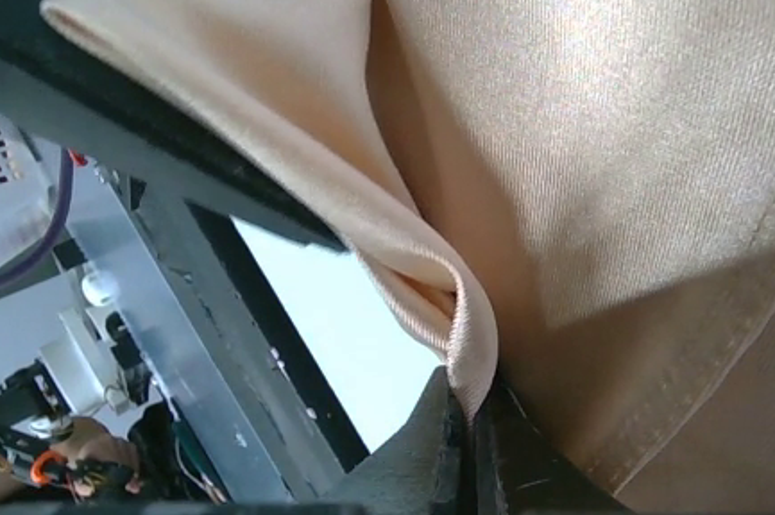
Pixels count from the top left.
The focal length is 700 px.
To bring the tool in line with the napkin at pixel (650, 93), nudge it right.
